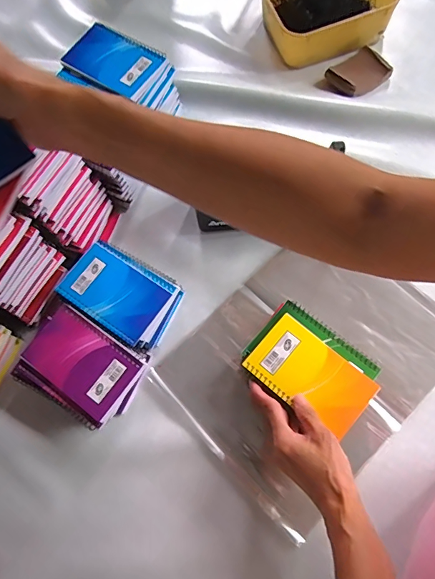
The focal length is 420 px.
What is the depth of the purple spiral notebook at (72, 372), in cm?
49.3
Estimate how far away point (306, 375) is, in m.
0.463
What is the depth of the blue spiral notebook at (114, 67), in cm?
58.5
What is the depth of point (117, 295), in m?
0.527
